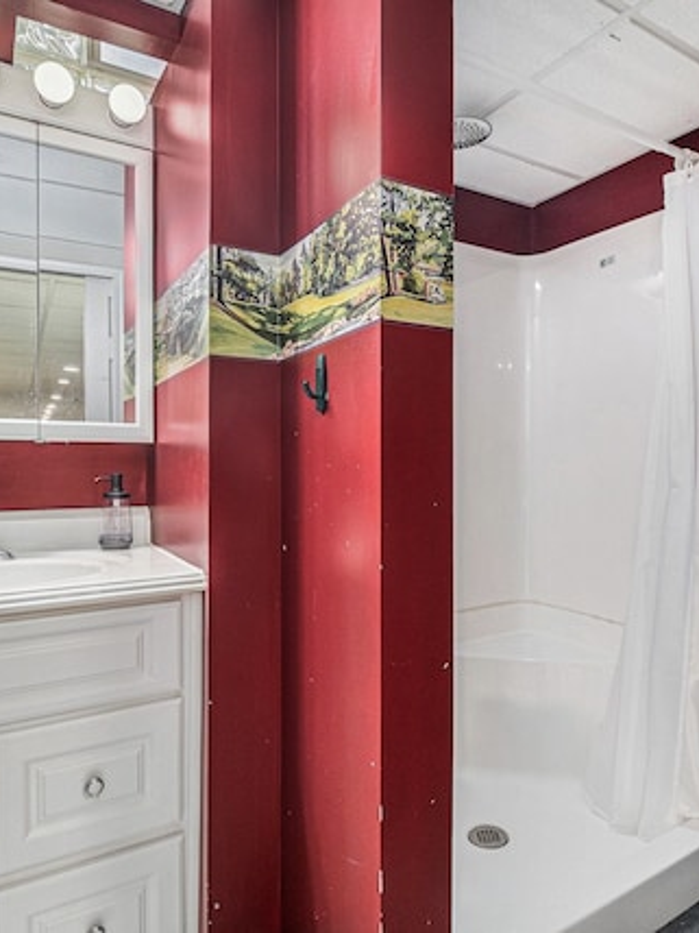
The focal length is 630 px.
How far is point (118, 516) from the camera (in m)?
1.714
